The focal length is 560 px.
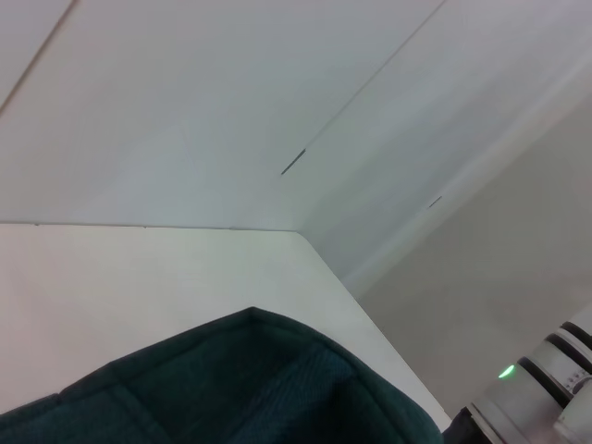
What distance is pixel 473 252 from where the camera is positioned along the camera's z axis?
5.431 ft

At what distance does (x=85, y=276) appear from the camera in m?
0.49

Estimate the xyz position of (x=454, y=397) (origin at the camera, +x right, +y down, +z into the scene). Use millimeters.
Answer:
(498, 524, 1720)

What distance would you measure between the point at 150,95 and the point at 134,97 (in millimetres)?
13

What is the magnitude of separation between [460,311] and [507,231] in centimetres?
27.3

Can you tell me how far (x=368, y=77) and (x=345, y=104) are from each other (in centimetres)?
4.1

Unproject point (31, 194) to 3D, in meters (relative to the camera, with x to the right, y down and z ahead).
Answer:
(-0.205, -0.024, 0.451)

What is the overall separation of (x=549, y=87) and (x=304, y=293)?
740 millimetres

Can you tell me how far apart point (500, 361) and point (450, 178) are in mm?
691

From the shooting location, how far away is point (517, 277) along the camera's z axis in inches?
63.94

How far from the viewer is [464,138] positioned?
3.559 ft

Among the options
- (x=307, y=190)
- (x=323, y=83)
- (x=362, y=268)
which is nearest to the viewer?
(x=323, y=83)

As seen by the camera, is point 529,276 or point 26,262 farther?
point 529,276

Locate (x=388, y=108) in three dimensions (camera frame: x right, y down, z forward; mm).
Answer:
(129, -153, 742)

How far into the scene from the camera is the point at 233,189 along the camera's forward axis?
25.91 inches

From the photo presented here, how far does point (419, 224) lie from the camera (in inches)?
58.15

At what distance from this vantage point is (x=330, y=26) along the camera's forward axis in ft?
1.68

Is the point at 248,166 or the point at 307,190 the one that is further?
the point at 307,190

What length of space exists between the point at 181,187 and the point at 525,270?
130.5cm

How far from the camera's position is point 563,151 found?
1546mm

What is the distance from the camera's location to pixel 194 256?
2.098 ft

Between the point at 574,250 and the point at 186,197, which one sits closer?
the point at 186,197

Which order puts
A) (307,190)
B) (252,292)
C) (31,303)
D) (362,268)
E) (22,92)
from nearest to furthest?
(22,92) → (31,303) → (252,292) → (307,190) → (362,268)
